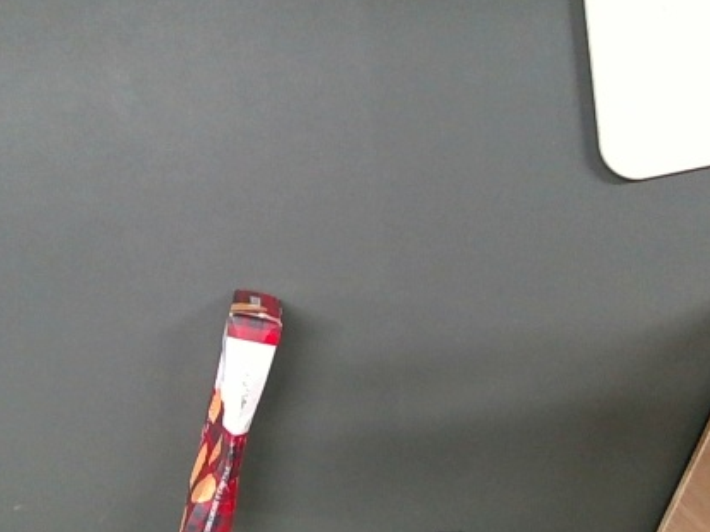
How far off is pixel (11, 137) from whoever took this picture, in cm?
55.3 cm
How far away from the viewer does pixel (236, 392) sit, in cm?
48.9 cm
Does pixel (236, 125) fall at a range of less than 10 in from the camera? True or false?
False
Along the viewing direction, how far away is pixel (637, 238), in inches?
24.4 in
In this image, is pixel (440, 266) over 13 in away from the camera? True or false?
True
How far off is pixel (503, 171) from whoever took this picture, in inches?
23.7 in
